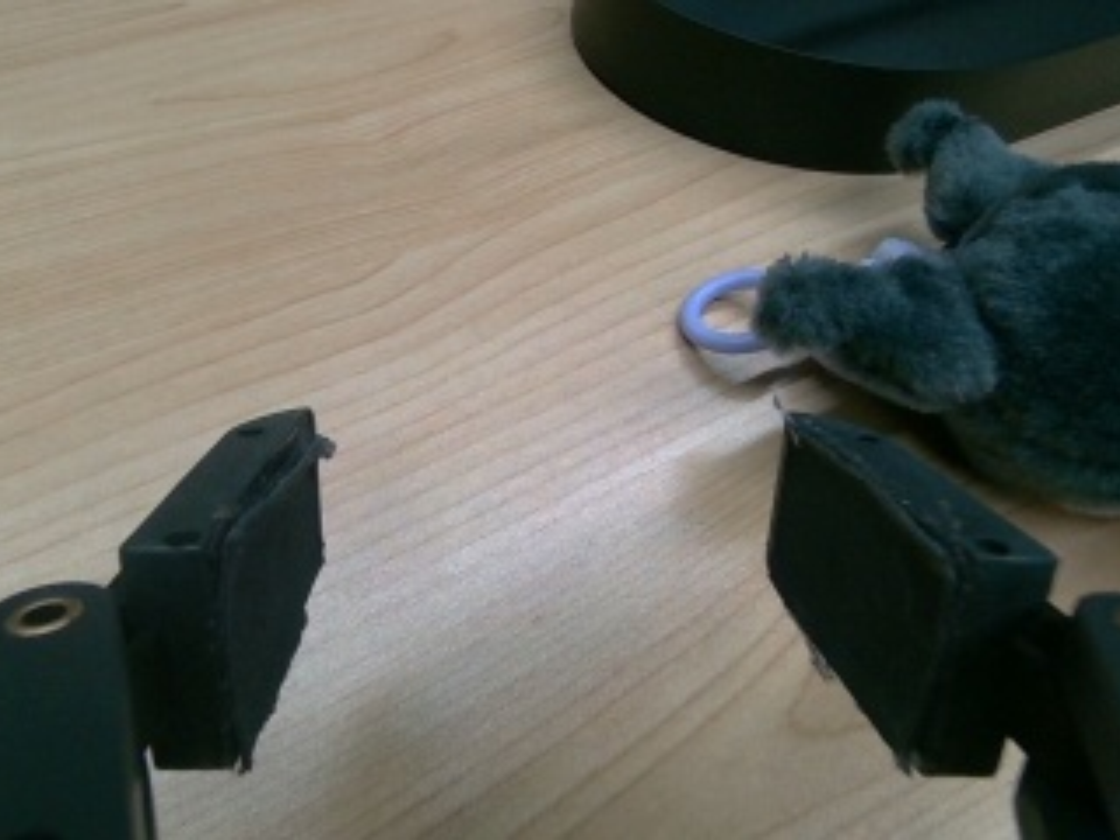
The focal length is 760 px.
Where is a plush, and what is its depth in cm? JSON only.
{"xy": [1065, 351], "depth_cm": 11.4}
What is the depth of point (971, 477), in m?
0.141
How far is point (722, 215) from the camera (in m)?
0.185
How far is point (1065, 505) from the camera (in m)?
0.127
